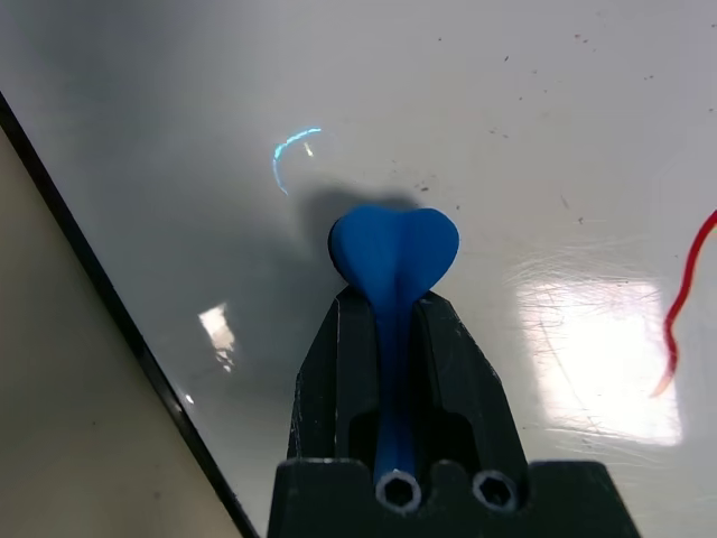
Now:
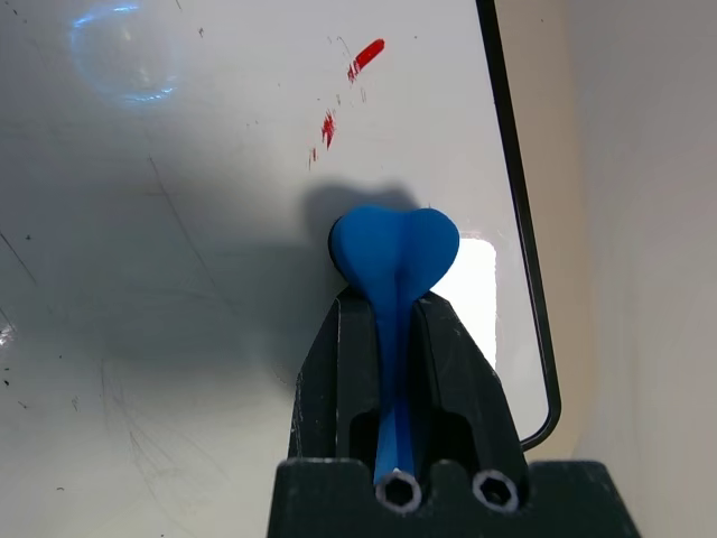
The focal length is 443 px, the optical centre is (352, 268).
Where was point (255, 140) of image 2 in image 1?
[588, 259]
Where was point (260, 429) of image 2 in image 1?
hidden
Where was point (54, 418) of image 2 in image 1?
hidden
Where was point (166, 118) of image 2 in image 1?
[516, 253]
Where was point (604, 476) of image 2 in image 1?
on the gripper
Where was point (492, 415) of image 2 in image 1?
on the gripper
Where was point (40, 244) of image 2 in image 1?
hidden
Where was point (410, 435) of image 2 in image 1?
on the gripper
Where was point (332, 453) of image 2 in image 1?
on the gripper
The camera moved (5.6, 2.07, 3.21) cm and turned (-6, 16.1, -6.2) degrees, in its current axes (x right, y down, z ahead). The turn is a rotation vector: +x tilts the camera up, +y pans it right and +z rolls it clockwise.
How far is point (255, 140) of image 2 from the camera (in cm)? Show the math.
Same point in image 1: (588, 259)
Lens distortion: small
With the camera's turn undone = (588, 259) rotated by (6, -16.1, 6.2) degrees = (449, 232)
Shift in x = 449 − 255 = 194 px
Pixels from centre = 449 − 352 = 97 px
Depth = (focal length × move right − pixels from centre × move ahead) ÷ shift = (443 × 5.6 − 97 × 3.21) ÷ 194 = (2480.8 − 311.37) ÷ 194 = 2169.43 ÷ 194 = 11.2 cm
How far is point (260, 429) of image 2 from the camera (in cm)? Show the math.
Same point in image 1: hidden, so can't triangulate
Depth by eye ≈ 13.1 cm
